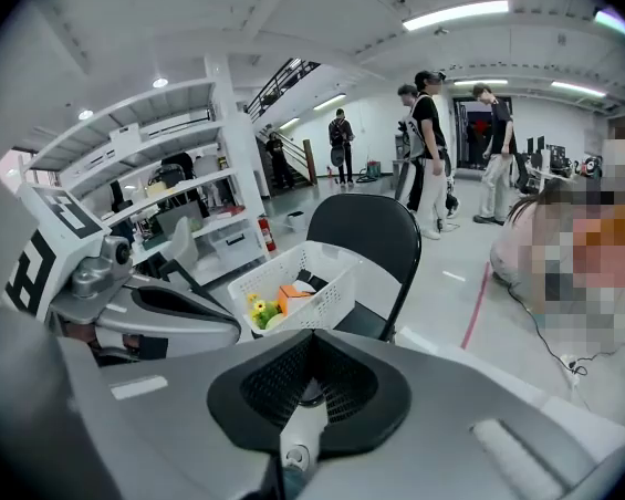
**what is distance of pixel 434,113 to the camera
Tell me briefly.**
Depth: 94.7 centimetres.

**How far would I have to move to get from pixel 300,284 to pixel 327,99 in a straight line? Tell me briefly.**
Straight line: 539.9 centimetres.

**What's the depth of pixel 300,284 in this frame? Answer in a sentence.**
The camera is 49.8 centimetres from pixel 300,284.

**Verify: pixel 392,326 has smaller depth from the camera than pixel 379,170. Return a boolean.**
True

**From the camera's point of view, is pixel 327,99 or pixel 400,294 farther away? Tell me briefly.**
Pixel 327,99.

**For this image, determine the depth of pixel 181,152. Tell me briefly.**
Estimated at 140.2 centimetres.

